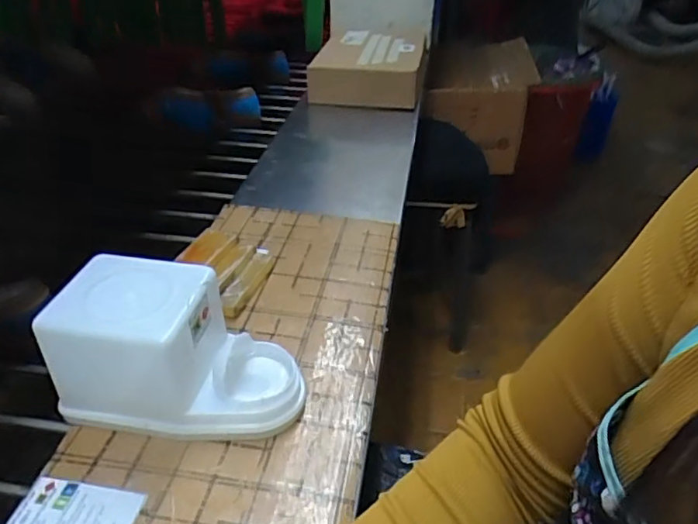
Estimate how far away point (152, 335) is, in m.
0.40
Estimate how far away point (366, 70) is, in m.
1.10
